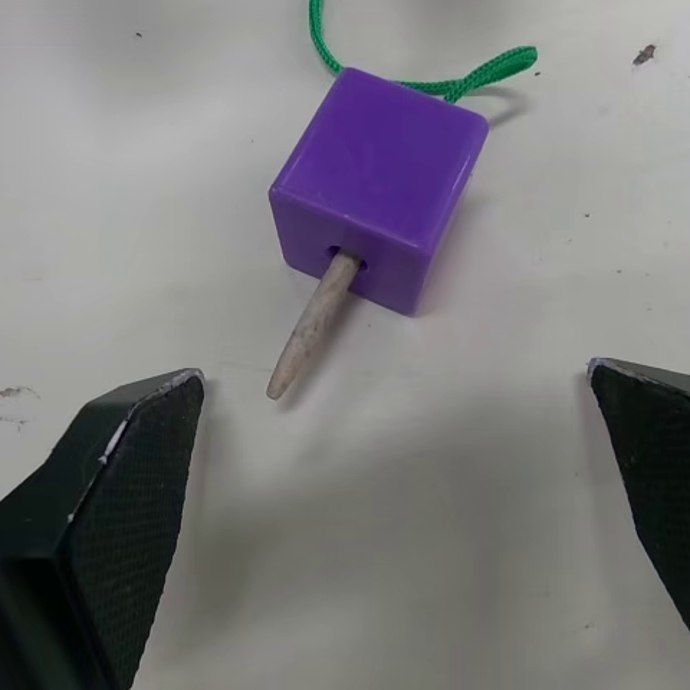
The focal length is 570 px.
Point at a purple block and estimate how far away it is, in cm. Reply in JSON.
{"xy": [370, 183], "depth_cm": 9.0}
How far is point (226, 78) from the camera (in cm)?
12.6
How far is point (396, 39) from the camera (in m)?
0.128
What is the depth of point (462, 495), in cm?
9.9
